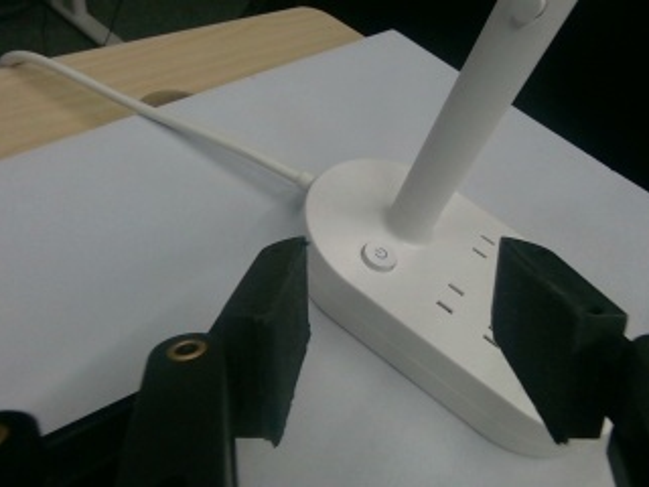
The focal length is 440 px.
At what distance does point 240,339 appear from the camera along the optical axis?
0.073m

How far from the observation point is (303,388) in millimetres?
181

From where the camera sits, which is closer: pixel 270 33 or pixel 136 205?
pixel 136 205

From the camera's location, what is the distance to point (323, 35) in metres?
0.437

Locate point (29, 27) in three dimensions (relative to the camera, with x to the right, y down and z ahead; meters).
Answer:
(-0.924, -0.681, 1.466)

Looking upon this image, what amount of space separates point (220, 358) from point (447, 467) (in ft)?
0.472

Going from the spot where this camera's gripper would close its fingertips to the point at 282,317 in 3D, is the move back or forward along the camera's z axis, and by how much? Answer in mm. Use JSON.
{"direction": "back", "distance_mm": 33}

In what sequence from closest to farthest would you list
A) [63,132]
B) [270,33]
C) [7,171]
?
[7,171] → [63,132] → [270,33]

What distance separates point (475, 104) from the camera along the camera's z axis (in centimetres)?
15.3

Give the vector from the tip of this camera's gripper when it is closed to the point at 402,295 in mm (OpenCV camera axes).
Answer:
(14, 14, 73)

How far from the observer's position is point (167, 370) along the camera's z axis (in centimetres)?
6.5

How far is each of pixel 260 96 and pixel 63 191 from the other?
0.142 meters

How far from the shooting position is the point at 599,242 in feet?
0.973

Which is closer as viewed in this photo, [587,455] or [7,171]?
[587,455]

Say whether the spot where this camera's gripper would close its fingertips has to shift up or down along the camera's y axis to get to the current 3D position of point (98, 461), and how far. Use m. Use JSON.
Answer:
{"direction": "down", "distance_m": 0.023}

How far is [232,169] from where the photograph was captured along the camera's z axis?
25.3cm

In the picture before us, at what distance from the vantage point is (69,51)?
1440 millimetres

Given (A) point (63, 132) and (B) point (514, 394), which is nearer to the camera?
(B) point (514, 394)

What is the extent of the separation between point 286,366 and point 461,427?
0.134m

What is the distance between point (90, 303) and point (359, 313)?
0.357ft

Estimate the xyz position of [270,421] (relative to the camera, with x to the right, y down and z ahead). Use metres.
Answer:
(-0.009, 0.030, 0.076)

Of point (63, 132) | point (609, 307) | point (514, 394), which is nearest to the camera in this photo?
point (609, 307)

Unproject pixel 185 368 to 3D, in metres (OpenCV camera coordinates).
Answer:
(-0.020, 0.018, 0.066)

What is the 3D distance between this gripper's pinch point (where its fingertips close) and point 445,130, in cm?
7.8

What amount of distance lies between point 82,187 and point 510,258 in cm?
20.4

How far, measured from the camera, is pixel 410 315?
18.0 centimetres

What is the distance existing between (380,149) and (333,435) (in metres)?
0.196
